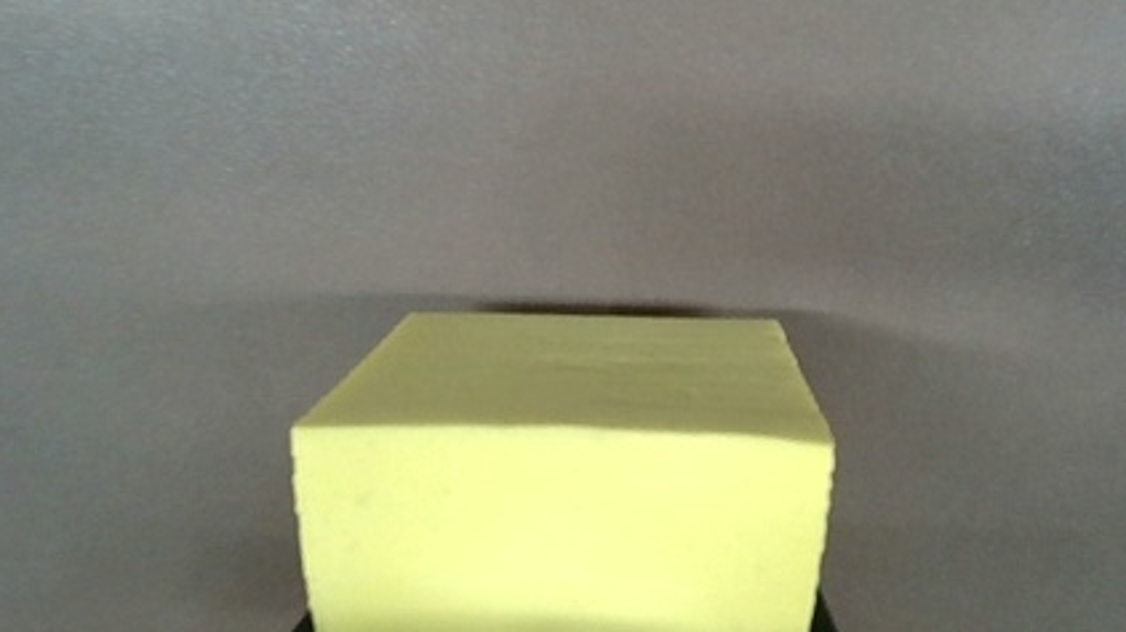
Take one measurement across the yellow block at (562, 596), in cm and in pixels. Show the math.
Physical size ~ 6.0 cm
Opposite edges: (310, 596), (812, 596)
Apparent size = 812 - 310 = 502 px
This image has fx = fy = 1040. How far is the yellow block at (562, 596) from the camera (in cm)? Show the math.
Depth = focal length * physical size / apparent size = 1040 * 6.0 / 502 = 12.4 cm
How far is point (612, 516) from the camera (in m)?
0.119
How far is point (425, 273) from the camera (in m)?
0.197
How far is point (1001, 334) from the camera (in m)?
0.195
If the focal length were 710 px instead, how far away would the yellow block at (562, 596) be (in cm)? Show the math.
Depth = focal length * physical size / apparent size = 710 * 6.0 / 502 = 8.5 cm
